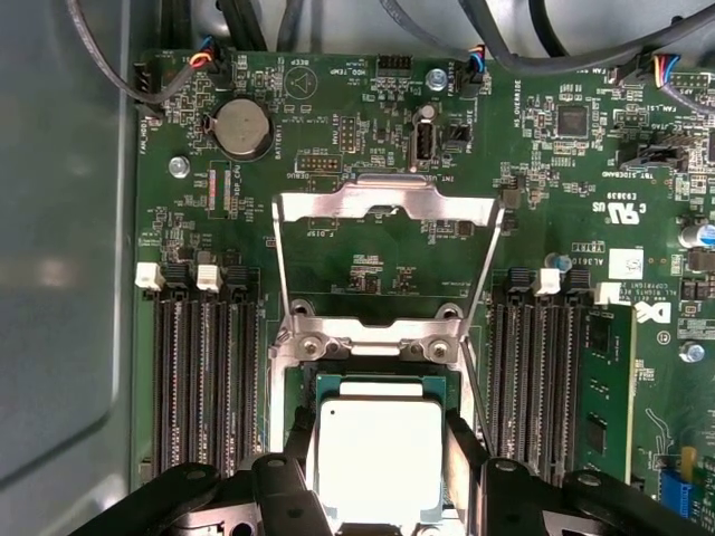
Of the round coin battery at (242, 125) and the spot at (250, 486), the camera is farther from the round coin battery at (242, 125).
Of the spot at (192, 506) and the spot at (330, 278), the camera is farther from the spot at (330, 278).
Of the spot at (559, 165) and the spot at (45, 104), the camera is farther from the spot at (559, 165).
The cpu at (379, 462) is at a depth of fifteen centimetres.
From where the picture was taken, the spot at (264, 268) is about seventeen centimetres away.
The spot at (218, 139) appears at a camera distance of sixteen centimetres.
